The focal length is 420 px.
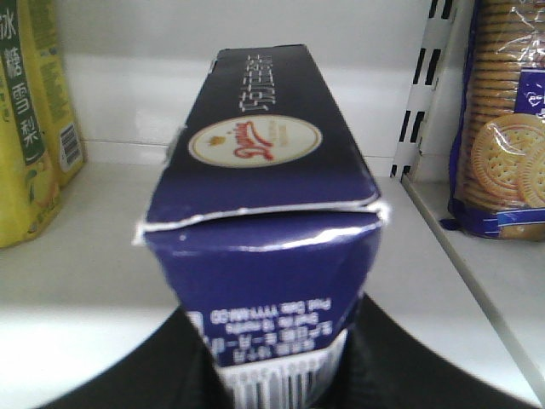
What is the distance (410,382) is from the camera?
65 millimetres

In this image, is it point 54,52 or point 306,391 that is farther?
point 54,52

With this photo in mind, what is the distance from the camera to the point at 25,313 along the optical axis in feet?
0.677

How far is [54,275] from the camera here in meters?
0.231

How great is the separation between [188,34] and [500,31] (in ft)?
0.682

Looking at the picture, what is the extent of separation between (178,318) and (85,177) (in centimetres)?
27.9

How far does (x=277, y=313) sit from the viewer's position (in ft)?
0.222

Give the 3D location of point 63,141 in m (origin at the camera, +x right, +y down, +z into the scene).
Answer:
(-0.151, -0.036, 0.306)

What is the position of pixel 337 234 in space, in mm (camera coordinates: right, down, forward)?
(10, 7, 63)

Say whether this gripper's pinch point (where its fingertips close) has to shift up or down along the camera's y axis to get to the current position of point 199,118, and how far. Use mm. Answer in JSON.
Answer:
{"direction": "up", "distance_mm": 47}

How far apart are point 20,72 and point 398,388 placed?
256mm

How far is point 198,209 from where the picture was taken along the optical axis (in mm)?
66

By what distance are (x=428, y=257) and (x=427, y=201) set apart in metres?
0.073

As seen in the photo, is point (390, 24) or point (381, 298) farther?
point (390, 24)

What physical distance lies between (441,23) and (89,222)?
28.5 cm

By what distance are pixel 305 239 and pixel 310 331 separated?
1.9 centimetres

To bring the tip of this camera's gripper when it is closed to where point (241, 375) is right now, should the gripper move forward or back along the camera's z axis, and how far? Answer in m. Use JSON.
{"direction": "back", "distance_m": 0.046}

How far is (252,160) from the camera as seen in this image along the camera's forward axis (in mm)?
78

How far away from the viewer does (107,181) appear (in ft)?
1.077

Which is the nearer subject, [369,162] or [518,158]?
[518,158]

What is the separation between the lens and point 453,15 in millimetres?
307

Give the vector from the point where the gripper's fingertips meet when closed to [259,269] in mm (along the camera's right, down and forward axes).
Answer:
(-2, -18, -57)

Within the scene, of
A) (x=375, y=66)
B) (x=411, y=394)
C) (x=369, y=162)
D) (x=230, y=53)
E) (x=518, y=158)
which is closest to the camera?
(x=411, y=394)

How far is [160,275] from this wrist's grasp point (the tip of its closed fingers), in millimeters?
133

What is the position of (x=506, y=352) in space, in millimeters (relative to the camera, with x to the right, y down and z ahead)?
(111, 77, 202)

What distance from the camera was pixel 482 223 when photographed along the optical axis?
278mm

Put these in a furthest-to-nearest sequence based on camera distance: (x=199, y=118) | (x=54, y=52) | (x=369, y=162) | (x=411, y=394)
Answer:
(x=369, y=162)
(x=54, y=52)
(x=199, y=118)
(x=411, y=394)
